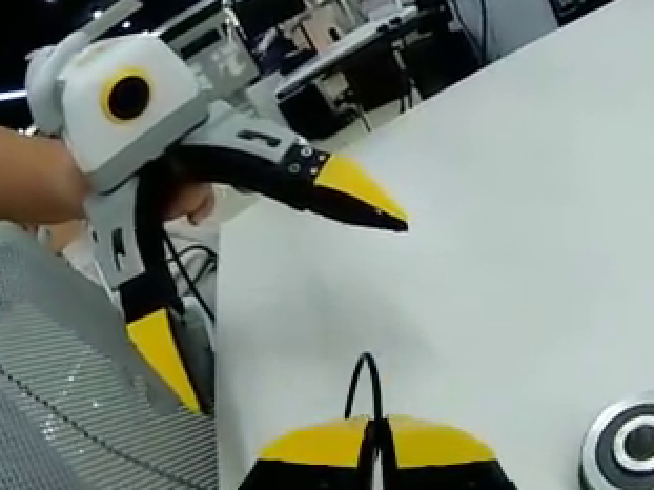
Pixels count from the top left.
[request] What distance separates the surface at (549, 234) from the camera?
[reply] 23.4 centimetres.
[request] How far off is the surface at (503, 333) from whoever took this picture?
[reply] 19.8 centimetres.
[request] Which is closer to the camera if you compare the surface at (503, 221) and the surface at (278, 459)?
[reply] The surface at (278, 459).
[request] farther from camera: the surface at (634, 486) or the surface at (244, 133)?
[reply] The surface at (244, 133).
